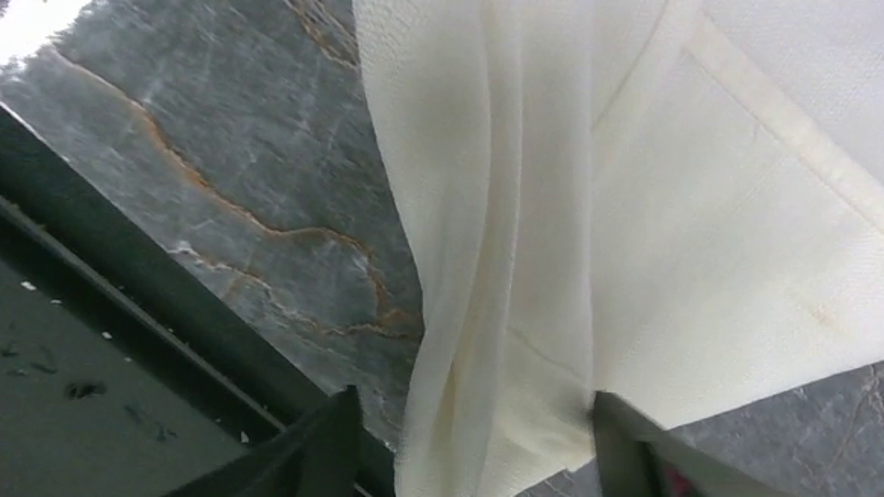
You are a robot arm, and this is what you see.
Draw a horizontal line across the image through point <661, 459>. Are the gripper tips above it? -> Yes.
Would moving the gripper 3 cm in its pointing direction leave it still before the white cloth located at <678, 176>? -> yes
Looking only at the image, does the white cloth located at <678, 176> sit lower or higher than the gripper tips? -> In the image, the white cloth located at <678, 176> appears higher than the gripper tips.
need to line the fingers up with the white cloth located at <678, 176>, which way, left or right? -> That's right.
